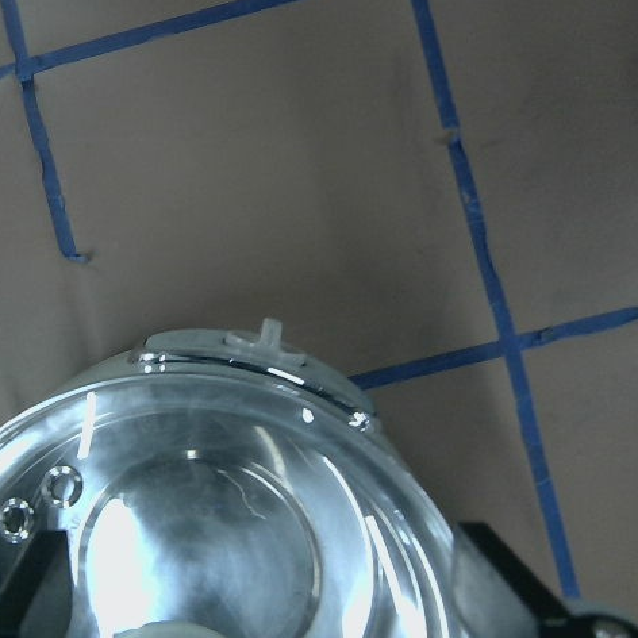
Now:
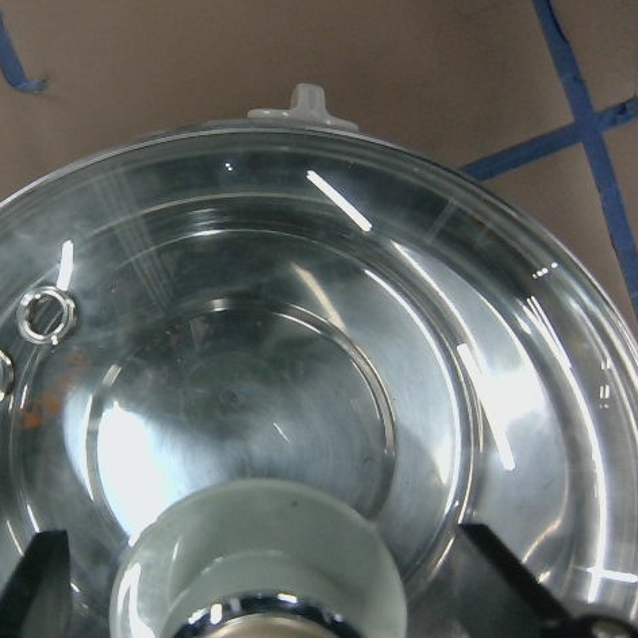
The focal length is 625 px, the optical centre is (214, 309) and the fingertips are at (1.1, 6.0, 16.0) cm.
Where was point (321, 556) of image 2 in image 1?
out of view
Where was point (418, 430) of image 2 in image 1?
[339, 575]
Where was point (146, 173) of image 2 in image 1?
[140, 390]
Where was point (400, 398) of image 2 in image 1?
[328, 547]
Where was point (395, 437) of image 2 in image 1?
[321, 578]
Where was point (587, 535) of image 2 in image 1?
out of view
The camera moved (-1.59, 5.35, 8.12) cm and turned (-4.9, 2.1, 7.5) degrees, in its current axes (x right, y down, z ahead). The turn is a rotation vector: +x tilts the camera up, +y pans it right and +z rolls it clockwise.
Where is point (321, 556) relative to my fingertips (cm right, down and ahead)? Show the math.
In image 1: out of view, so can't triangulate
Estimated depth ≈ 14.4 cm
Right of the camera = (x − centre x) × depth ÷ focal length = (321 − 214) × 14.4 ÷ 625 = 2.5 cm
Down from the camera = (y − centre y) × depth ÷ focal length = (556 − 309) × 14.4 ÷ 625 = 5.7 cm
Offset = (right, down, depth) − fingertips = (2.5, 5.7, 14.4) − (1.1, 6.0, 16.0) = (1.4, -0.3, -1.6) cm
Between the fingers? yes
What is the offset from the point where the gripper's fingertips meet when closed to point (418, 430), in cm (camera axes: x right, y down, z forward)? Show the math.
In image 1: (339, 575)
Lens distortion: small
Without the rotation = (339, 575) rotated by (4.9, -2.1, -7.5) degrees = (341, 496)
Parallax in x = 341 − 418 = -77 px
Pixels from centre = 341 − 214 = 127 px
Depth = (focal length × move right − pixels from centre × move ahead) ÷ parallax = (625 × (-1.59) − 127 × 8.12) ÷ (-77) = (-993.75 − 1031.24) ÷ (-77) = -2024.99 ÷ (-77) = 26.3 cm
Right of the camera = (x − centre x) × depth ÷ focal length = (418 − 214) × 26.3 ÷ 625 = 8.6 cm
Down from the camera = (y − centre y) × depth ÷ focal length = (430 − 309) × 26.3 ÷ 625 = 5.1 cm
Offset = (right, down, depth) − fingertips = (8.6, 5.1, 26.3) − (1.1, 6.0, 16.0) = (7.5, -0.9, 10.3) cm
Between the fingers? no
